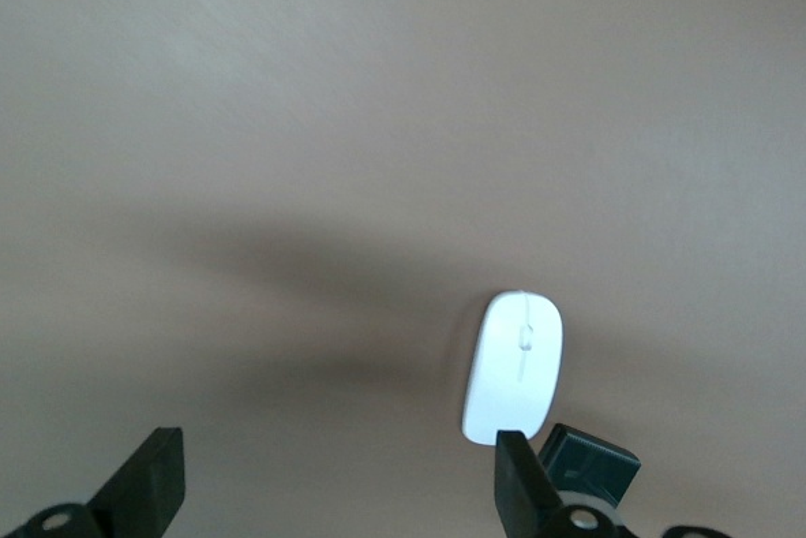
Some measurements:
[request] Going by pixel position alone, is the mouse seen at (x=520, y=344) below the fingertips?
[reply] no
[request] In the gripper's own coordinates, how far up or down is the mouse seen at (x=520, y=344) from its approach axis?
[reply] 23 mm down
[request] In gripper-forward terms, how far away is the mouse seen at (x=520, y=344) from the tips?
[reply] 187 mm
